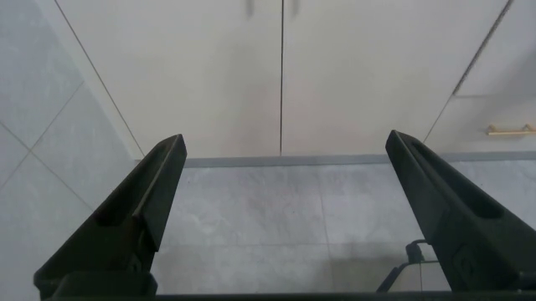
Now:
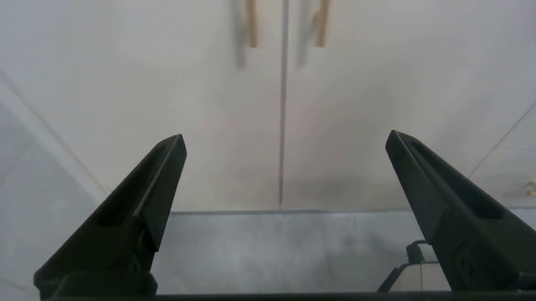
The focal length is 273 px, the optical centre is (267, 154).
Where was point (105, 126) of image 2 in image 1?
[142, 71]
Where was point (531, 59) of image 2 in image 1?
[468, 10]
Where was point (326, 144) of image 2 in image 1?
[316, 88]
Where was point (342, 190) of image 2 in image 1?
[332, 135]
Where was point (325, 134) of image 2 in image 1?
[315, 78]
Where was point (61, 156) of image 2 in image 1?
[102, 101]
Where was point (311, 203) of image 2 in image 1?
[306, 150]
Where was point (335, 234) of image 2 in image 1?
[328, 182]
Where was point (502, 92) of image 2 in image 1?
[451, 38]
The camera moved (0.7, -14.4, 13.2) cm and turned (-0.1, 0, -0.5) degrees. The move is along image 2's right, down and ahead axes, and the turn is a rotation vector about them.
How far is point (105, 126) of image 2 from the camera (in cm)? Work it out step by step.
Same point in image 1: (142, 71)
Lens distortion: small
Without the rotation = (142, 71) rotated by (0.1, 0, 0.5) degrees = (143, 69)
Disparity in y = 69 − 126 = -57 px
Pixels from centre = 69 − 154 = -85 px
Depth = (focal length × move down − pixels from centre × move ahead) ÷ disparity = (273 × (-14.4) − (-85) × 13.2) ÷ (-57) = (-3931.2 − (-1122)) ÷ (-57) = -2809.2 ÷ (-57) = 49.3 cm
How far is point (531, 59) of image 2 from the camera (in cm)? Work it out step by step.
Same point in image 1: (468, 10)
Lens distortion: small
Without the rotation = (468, 10) rotated by (0.1, 0, 0.5) degrees = (469, 11)
Disparity in x = 469 − 531 = -62 px
Pixels from centre = 469 − 267 = 202 px
Depth = (focal length × move right − pixels from centre × move ahead) ÷ disparity = (273 × 0.7 − 202 × 13.2) ÷ (-62) = (191.1 − 2666.4) ÷ (-62) = -2475.3 ÷ (-62) = 39.9 cm
